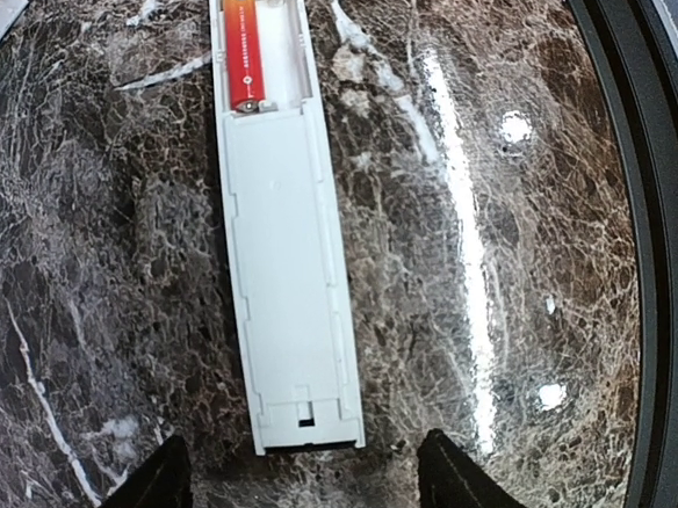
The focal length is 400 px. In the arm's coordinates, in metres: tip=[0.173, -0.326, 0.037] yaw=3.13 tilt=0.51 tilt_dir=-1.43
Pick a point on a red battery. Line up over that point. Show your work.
Red battery: pixel (240, 16)
Spot straight below the gripper: (307, 450)
Error right in the picture ≈ -0.017 m
Error up in the picture ≈ 0.126 m
Picture right, in the arm's axes = (cos(yaw), sin(yaw)) = (cos(3.13), sin(3.13)) = (-1.000, 0.012)
Picture up, in the arm's axes = (-sin(yaw), cos(yaw)) = (-0.012, -1.000)
Move = error right * picture right + error up * picture up = -0.017 * (-1.000, 0.012) + 0.126 * (-0.012, -1.000) = (0.015, -0.126) m
Goal = tip + move = (0.173, -0.326) + (0.015, -0.126) = (0.188, -0.452) m
Distance to move = sqrt(0.015^2 + (-0.126)^2) = 0.127 m
Lined up before the move (within 0.02 m)? 0.127 >= 0.02, so no
